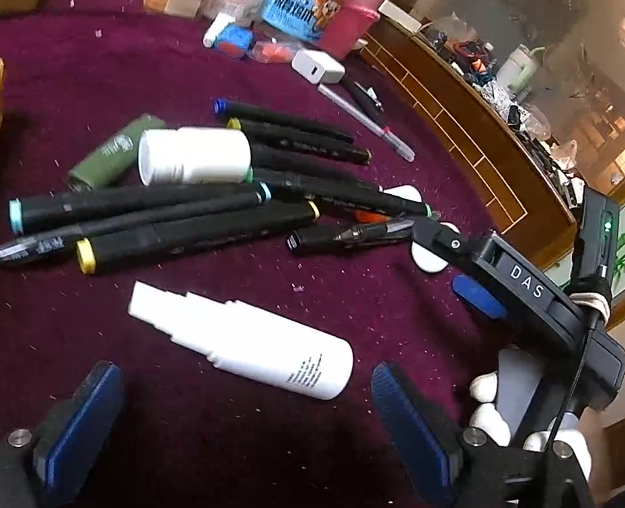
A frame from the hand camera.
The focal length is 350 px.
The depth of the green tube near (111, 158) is 0.16 meters.
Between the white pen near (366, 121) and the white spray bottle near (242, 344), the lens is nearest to the white spray bottle.
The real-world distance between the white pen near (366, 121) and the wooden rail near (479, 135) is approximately 0.73 meters.
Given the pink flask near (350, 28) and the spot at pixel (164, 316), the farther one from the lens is the pink flask near (350, 28).
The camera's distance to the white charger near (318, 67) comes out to 0.39 meters.
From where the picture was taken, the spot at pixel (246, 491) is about 0.12 meters away.
